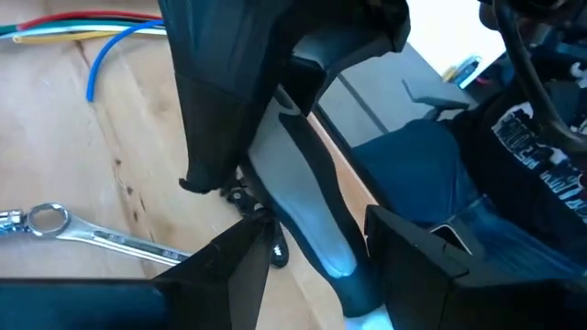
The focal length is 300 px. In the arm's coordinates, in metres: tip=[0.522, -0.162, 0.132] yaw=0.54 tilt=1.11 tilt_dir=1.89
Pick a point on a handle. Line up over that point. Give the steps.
Handle: pixel (320, 228)
Spot straight below the gripper: (322, 219)
Error right in the picture ≈ -0.005 m
Error up in the picture ≈ -0.009 m
Picture right, in the arm's axes = (cos(yaw), sin(yaw)) = (cos(0.54), sin(0.54)) = (0.858, 0.514)
Picture up, in the arm's axes = (-sin(yaw), cos(yaw)) = (-0.514, 0.858)
Move = error right * picture right + error up * picture up = -0.005 * (0.858, 0.514) + (-0.009) * (-0.514, 0.858) = (0.000, -0.010) m
Target = tip + move = (0.522, -0.162) + (0.000, -0.010) = (0.522, -0.172) m
Distance to move = sqrt(0.000^2 + (-0.010)^2) = 0.010 m
Already lined up (within 0.02 m)? 0.010 < 0.02, so yes
